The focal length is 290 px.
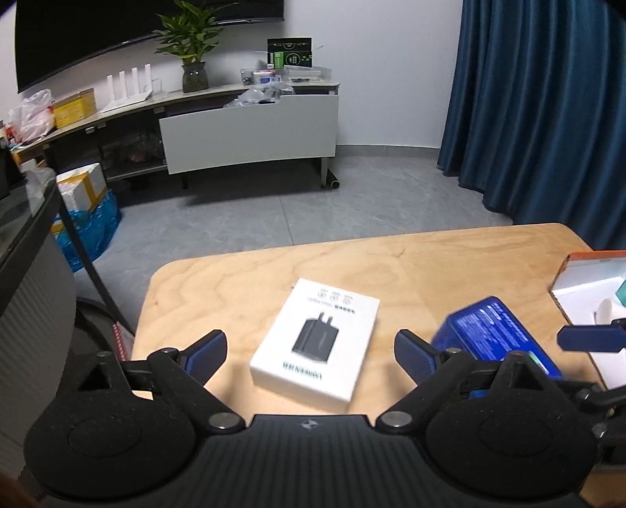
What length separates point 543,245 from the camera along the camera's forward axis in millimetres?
270

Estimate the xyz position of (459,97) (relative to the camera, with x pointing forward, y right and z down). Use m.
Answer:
(1.058, 0.681, -0.793)

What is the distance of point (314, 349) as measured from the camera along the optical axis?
0.473ft

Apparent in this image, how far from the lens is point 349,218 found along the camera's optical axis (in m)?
0.960

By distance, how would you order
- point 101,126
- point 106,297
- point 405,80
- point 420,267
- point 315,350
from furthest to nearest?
point 405,80 > point 101,126 > point 106,297 > point 420,267 > point 315,350

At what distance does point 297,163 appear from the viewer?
130.5 cm

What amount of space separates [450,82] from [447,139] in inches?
13.19

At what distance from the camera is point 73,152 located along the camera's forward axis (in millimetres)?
753

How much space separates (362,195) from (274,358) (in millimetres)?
1029

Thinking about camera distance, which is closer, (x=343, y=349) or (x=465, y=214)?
(x=343, y=349)

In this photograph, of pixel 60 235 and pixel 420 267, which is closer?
pixel 420 267

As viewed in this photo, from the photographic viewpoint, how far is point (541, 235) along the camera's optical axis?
0.939ft

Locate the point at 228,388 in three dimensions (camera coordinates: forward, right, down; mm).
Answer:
(153, -47, 67)

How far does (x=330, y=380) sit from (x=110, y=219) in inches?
40.79

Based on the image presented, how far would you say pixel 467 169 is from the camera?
116.1cm

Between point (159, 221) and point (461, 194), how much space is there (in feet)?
4.072

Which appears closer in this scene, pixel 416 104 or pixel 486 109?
pixel 486 109

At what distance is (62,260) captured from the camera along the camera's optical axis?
357 mm

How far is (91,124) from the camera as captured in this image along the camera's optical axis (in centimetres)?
70.6

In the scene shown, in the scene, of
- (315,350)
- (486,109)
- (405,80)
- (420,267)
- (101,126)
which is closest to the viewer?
(315,350)

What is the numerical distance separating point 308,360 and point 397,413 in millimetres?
81

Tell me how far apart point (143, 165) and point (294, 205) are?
1.952 feet

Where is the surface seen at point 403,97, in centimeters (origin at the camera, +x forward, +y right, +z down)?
(121.4, 45.1, -84.5)
